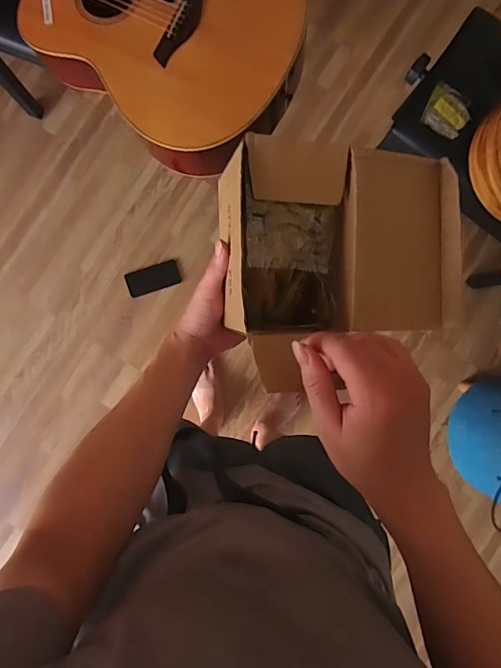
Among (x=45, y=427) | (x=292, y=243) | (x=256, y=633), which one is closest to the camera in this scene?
(x=256, y=633)

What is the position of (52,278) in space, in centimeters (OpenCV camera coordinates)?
(-65.3, -18.1, 144.2)

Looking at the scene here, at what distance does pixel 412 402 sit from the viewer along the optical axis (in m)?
0.290

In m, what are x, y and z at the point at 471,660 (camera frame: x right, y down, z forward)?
(0.162, 0.240, 0.322)

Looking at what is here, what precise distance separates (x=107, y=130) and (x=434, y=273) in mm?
1373

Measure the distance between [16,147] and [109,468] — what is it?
1.451 m

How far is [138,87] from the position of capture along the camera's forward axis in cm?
81.2

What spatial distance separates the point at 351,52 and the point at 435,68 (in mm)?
626

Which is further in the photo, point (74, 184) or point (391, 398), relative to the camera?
point (74, 184)

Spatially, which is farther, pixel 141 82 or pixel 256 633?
pixel 141 82

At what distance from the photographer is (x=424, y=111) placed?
0.987m

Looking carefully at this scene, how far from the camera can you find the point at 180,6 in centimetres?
78.4

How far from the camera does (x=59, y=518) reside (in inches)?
14.34

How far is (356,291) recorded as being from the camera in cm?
38.6

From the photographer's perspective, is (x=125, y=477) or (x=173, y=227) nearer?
(x=125, y=477)

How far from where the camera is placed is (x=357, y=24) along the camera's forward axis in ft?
5.170

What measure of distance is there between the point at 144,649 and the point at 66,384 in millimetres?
1321

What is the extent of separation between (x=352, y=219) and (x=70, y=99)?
4.744ft

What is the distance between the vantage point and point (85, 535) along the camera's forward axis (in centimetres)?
37.3

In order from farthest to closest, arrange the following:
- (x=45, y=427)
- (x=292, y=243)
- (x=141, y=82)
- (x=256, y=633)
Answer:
(x=45, y=427) → (x=141, y=82) → (x=292, y=243) → (x=256, y=633)

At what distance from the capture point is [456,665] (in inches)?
12.82

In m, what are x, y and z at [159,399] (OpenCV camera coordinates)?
(-0.096, 0.069, 0.459)

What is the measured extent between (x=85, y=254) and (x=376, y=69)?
1.213 m
